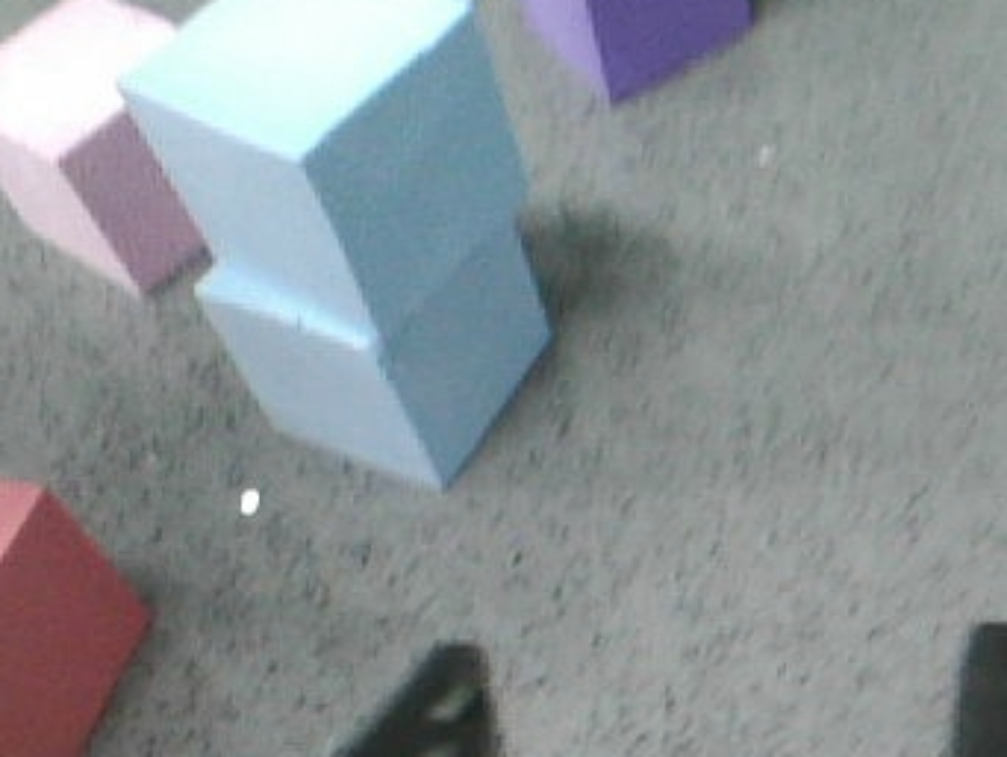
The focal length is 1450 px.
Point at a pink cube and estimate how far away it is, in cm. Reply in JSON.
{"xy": [39, 113], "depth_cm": 43.4}
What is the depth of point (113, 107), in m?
0.431
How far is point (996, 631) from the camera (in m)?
0.114
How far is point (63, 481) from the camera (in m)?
0.421
